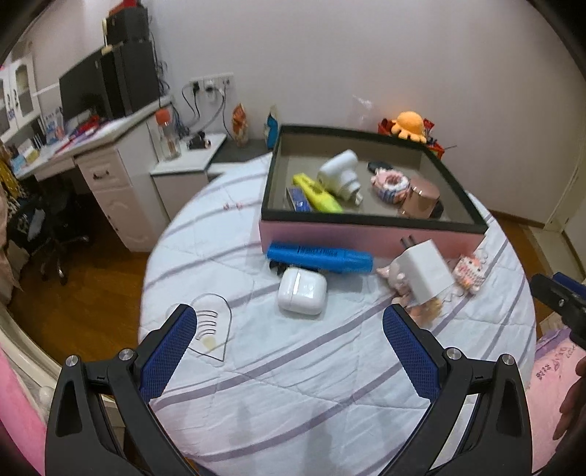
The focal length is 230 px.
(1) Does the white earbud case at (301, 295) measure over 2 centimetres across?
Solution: yes
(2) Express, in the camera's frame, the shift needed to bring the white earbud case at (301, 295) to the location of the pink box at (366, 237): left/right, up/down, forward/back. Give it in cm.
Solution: right 6.9 centimetres / up 5.1 centimetres / forward 2.8 centimetres
